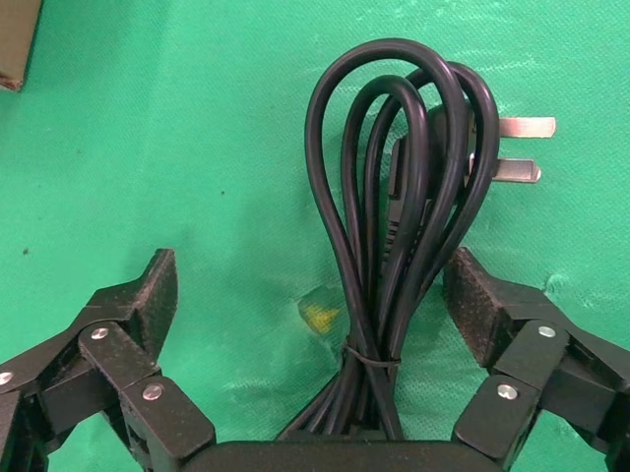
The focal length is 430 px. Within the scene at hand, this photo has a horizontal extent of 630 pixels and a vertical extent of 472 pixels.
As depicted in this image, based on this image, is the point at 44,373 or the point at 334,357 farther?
the point at 334,357

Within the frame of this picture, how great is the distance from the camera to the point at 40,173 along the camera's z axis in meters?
0.182

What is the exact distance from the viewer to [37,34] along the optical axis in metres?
0.183

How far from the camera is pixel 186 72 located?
0.173 metres

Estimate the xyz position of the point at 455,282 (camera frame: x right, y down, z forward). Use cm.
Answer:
(4.7, 1.6, 14.7)

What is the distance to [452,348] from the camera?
6.34 inches

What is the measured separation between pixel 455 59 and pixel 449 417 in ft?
0.432

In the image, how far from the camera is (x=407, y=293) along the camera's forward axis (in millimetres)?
133

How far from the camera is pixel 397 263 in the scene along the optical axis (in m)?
0.133

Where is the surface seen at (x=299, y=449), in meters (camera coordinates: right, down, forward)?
(-0.003, 0.037, 0.074)

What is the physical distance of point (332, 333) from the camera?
16.5 cm

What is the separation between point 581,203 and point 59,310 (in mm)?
211

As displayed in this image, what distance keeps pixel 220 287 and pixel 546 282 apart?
0.120 m

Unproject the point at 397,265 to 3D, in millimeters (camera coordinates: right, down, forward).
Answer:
(25, 9, 133)

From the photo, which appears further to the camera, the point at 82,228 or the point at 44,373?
the point at 82,228

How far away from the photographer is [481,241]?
0.518ft

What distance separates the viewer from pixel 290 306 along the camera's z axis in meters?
0.168

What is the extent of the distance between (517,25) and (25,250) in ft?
0.720

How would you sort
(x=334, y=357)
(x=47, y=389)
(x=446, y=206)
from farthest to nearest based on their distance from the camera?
1. (x=334, y=357)
2. (x=446, y=206)
3. (x=47, y=389)

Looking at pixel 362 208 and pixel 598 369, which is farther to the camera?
pixel 362 208

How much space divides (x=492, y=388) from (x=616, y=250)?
0.307 ft

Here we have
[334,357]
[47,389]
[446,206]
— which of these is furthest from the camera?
[334,357]

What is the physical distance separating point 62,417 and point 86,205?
106 millimetres
